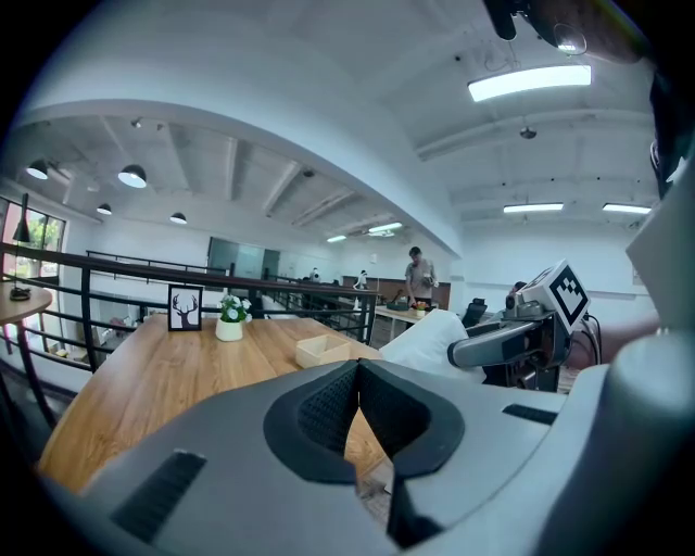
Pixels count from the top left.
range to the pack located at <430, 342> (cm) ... 15.0
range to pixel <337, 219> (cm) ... 580.0
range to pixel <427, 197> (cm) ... 270.3
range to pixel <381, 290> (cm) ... 570.9
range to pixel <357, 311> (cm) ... 174.6
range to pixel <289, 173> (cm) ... 347.2
